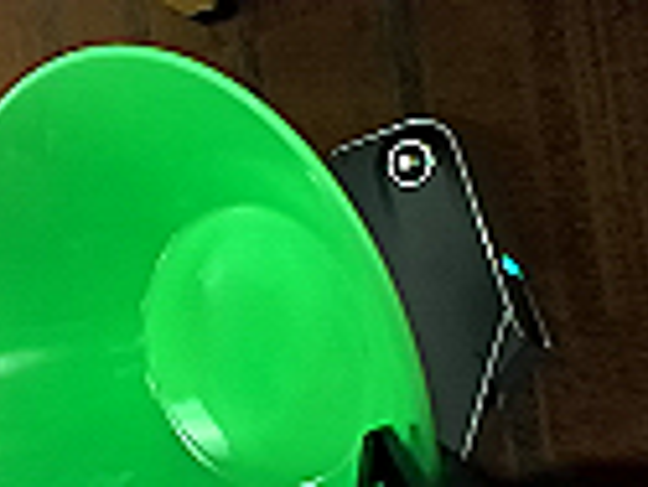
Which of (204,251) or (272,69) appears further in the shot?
(272,69)

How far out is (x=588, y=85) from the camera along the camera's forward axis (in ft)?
2.343

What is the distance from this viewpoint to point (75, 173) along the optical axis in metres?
0.161

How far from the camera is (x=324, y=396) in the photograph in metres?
0.155

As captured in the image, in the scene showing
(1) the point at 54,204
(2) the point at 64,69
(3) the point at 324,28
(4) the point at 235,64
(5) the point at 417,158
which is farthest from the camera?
(4) the point at 235,64

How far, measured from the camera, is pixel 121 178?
16.6 cm

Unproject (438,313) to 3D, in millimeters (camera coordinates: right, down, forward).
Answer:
(129, 79, 529)

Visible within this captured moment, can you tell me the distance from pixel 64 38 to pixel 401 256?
4.082 ft

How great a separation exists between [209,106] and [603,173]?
2.438ft

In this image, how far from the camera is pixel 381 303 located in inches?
4.31

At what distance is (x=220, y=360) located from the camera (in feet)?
0.574

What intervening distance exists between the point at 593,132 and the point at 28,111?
773 mm

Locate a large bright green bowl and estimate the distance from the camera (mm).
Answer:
(158, 282), 185 mm

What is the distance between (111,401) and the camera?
0.178 m

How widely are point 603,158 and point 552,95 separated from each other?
126mm

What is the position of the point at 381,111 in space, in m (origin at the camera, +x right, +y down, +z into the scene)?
(0.105, -0.244, 0.864)

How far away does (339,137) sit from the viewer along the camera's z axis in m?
0.910

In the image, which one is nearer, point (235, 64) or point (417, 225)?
point (417, 225)
